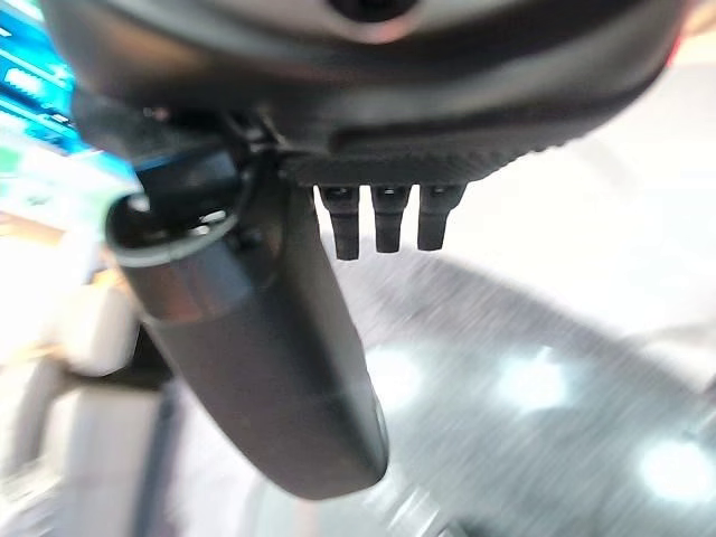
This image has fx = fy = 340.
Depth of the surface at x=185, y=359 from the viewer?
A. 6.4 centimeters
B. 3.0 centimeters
A. 6.4 centimeters
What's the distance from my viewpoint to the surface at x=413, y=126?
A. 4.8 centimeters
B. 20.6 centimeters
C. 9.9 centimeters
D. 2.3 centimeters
A. 4.8 centimeters
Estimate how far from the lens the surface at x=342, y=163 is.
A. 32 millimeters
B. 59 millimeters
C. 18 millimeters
B. 59 millimeters
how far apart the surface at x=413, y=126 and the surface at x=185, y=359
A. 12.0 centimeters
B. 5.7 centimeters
B. 5.7 centimeters
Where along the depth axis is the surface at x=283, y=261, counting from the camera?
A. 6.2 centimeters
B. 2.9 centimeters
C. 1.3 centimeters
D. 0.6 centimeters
A. 6.2 centimeters
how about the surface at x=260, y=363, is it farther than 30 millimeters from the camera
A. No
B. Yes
B. Yes
